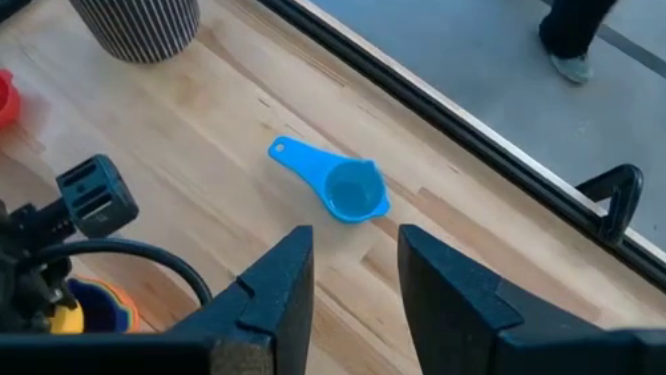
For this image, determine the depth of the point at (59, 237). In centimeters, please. Measured from the camera, the point at (59, 237) is 26.2 cm away.
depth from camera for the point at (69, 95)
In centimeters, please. The camera sees the point at (69, 95) at a depth of 48.3 cm.
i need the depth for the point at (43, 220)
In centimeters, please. The range from the camera to the point at (43, 220) is 25.8 cm.
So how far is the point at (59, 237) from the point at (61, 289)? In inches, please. The straight-line distance between the point at (59, 237) and the point at (61, 289) is 2.3 in.
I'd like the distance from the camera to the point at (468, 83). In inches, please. Looking through the camera, the point at (468, 83) is about 61.6 in away.
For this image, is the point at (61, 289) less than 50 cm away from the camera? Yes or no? Yes
